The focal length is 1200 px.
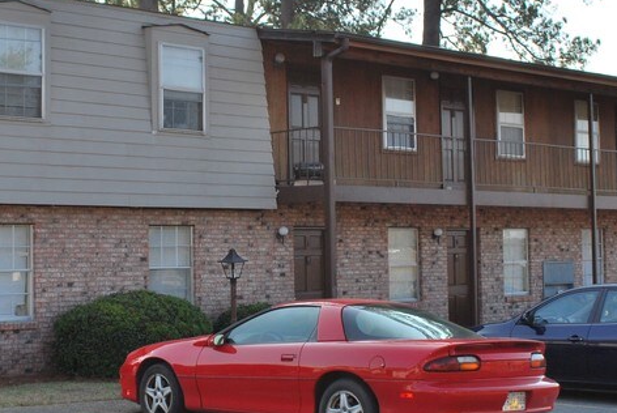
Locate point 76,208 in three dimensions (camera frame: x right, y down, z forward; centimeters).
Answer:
(-347, 3, 1785)

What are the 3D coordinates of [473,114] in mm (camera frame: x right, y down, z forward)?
(3367, -1883, 24580)

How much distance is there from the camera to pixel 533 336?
49.0ft

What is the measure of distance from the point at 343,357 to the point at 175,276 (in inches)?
350

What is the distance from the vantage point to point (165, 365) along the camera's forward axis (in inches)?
477

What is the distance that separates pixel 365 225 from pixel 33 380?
7.79m

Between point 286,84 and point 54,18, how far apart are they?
16.9 feet

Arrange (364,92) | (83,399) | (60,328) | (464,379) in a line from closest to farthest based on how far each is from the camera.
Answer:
(464,379), (83,399), (60,328), (364,92)

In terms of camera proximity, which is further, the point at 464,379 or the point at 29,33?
the point at 29,33

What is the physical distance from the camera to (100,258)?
18.1 meters

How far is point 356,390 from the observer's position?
10.5m

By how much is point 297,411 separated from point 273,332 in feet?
2.68

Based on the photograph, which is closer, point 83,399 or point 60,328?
point 83,399

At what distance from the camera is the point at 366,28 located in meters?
35.7

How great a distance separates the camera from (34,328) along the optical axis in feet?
56.8

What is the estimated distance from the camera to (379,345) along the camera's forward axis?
10454mm

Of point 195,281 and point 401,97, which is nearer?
point 195,281

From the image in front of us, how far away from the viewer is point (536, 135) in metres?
26.3

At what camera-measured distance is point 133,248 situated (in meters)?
18.5

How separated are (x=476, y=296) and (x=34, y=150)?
9.12 m

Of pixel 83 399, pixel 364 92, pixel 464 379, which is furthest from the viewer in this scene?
pixel 364 92

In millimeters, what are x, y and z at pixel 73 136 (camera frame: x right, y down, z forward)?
(-3483, -1037, 17683)

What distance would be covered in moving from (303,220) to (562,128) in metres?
8.41
